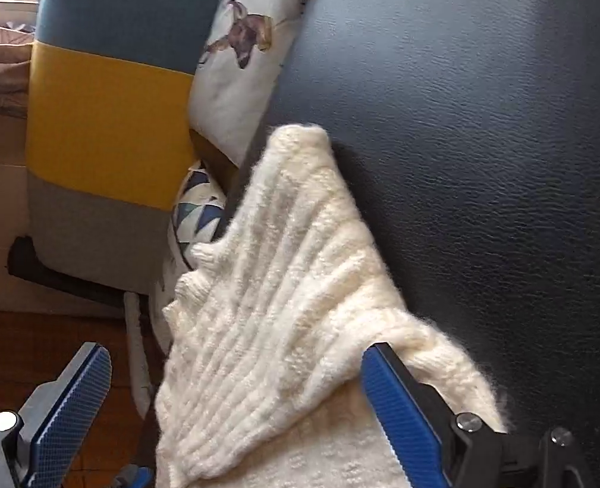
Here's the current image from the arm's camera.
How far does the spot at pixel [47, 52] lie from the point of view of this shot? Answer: I'd estimate 619 mm.
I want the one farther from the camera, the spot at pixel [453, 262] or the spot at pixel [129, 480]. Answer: The spot at pixel [129, 480] lies farther out.
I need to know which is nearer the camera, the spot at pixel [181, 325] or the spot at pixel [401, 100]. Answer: Should be the spot at pixel [401, 100].
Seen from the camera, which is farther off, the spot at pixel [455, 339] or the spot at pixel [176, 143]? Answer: It would be the spot at pixel [176, 143].
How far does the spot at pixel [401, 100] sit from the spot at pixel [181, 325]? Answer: Roughly 318 mm.
